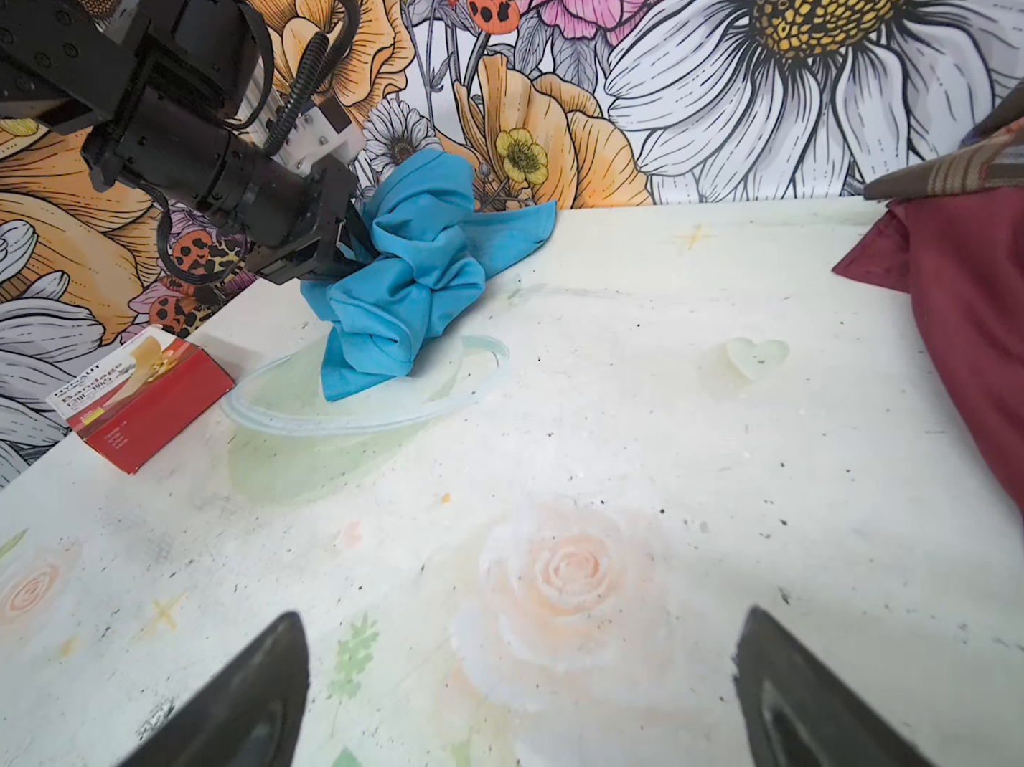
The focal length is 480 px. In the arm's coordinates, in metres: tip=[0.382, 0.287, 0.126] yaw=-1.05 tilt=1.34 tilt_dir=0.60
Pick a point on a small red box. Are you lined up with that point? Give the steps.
Small red box: at (145, 398)
Spot straight below the gripper: below the picture
Gap right in the picture ≈ -0.342 m
Gap up in the picture ≈ 0.242 m
Picture right, in the arm's axes = (cos(yaw), sin(yaw)) = (cos(-1.05), sin(-1.05)) = (0.498, -0.867)
Picture up, in the arm's axes = (-sin(yaw), cos(yaw)) = (0.867, 0.498)
Move = gap right × picture right + gap up × picture up = -0.342 × (0.498, -0.867) + 0.242 × (0.867, 0.498) = (0.039, 0.417) m
Goal = tip + move = (0.382, 0.287) + (0.039, 0.417) = (0.421, 0.704) m
Distance to move = √(0.039² + 0.417²) = 0.419 m
Lined up (within 0.02 m)? 0.419 ≥ 0.02, so no
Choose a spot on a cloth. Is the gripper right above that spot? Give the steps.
Cloth: at (414, 264)
Spot straight below the gripper: below the picture
Gap right in the picture ≈ -0.103 m
Gap up in the picture ≈ 0.290 m
Picture right, in the arm's axes = (cos(yaw), sin(yaw)) = (cos(-1.05), sin(-1.05)) = (0.498, -0.867)
Picture up, in the arm's axes = (-sin(yaw), cos(yaw)) = (0.867, 0.498)
Move = gap right × picture right + gap up × picture up = -0.103 × (0.498, -0.867) + 0.290 × (0.867, 0.498) = (0.200, 0.234) m
Goal = tip + move = (0.382, 0.287) + (0.200, 0.234) = (0.582, 0.521) m
Distance to move = √(0.200² + 0.234²) = 0.308 m
Lined up (within 0.02 m)? 0.308 ≥ 0.02, so no
